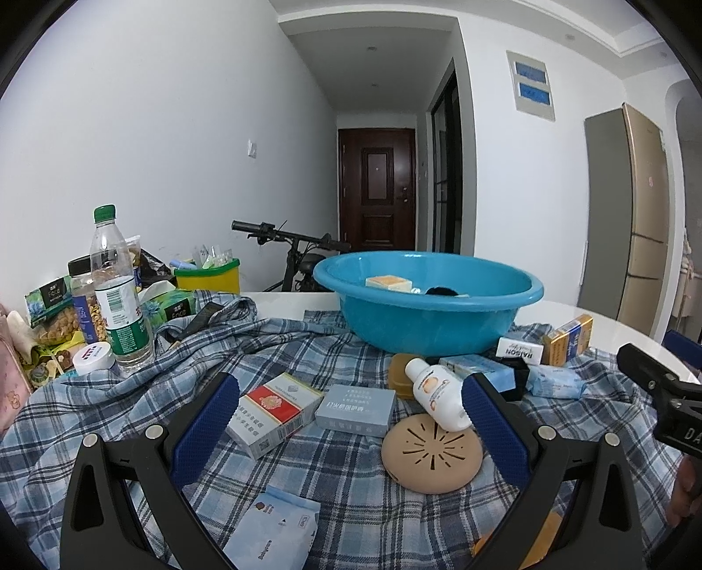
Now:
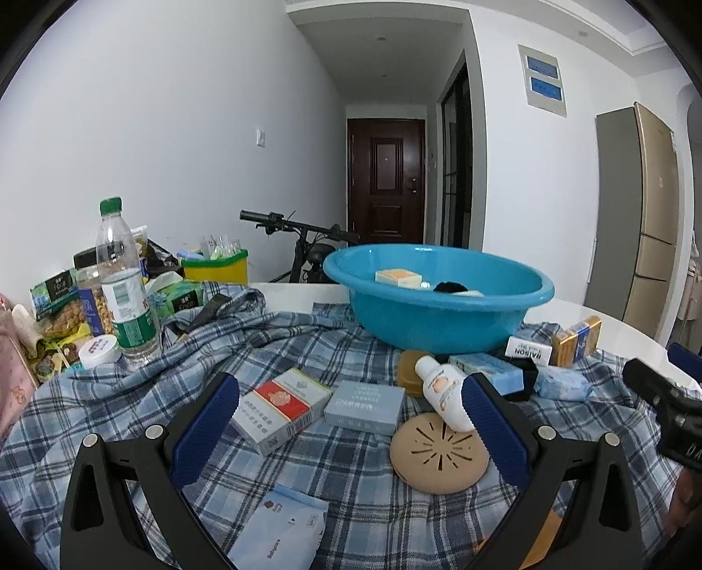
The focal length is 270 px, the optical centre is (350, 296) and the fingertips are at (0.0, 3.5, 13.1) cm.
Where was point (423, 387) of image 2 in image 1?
[413, 388]
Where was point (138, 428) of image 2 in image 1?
[131, 432]
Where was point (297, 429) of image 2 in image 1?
[288, 433]
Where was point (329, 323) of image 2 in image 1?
[320, 329]
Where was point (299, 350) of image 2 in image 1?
[291, 355]
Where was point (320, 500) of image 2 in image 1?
[312, 501]
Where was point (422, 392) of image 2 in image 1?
[412, 394]
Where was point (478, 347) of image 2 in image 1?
[469, 349]
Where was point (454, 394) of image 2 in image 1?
[445, 394]
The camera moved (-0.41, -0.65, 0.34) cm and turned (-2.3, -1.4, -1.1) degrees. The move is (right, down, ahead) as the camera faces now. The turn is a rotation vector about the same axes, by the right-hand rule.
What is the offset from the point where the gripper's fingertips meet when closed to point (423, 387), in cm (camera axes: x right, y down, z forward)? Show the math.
Match in image 1: (413, 388)
Lens distortion: small
Without the rotation = (413, 388) rotated by (2.3, 1.4, 1.1) degrees = (417, 378)
Shift in y = 378 - 387 = -9 px, too small to triangulate
Estimated depth ≈ 22.0 cm
Right of the camera ≈ 6.4 cm
Down from the camera ≈ 8.0 cm
Offset = (right, down, depth) - fingertips = (6.4, 8.0, 22.0) - (0.0, 3.5, 13.1) = (6.4, 4.5, 8.9) cm
Would the fingertips close on that exact spot? no
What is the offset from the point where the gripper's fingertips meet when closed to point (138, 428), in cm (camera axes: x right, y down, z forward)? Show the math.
Match in image 1: (131, 432)
Lens distortion: too large to triangulate
Estimated depth ≈ 16.8 cm
Right of the camera ≈ -19.5 cm
Down from the camera ≈ 12.2 cm
Offset = (right, down, depth) - fingertips = (-19.5, 12.2, 16.8) - (0.0, 3.5, 13.1) = (-19.5, 8.7, 3.7) cm
Would the fingertips close on that exact spot? no
